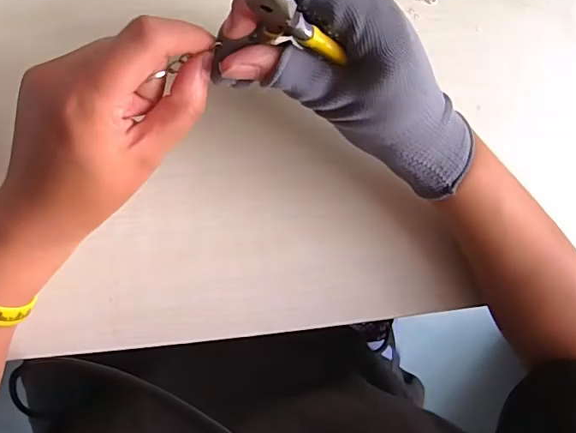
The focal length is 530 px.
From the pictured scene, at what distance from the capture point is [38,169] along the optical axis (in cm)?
21.2

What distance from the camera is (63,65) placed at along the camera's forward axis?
0.202 meters

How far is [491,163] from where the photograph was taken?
0.943ft

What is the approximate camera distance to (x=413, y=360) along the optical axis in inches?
48.65

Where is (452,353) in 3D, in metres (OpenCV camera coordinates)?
(0.435, 0.324, 1.280)

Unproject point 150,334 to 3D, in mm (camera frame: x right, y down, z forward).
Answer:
(-85, 73, 313)

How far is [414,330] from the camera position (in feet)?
4.183

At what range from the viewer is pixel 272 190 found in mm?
320

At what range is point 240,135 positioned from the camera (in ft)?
1.008

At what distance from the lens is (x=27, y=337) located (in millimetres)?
289

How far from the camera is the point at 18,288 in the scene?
23.3 cm
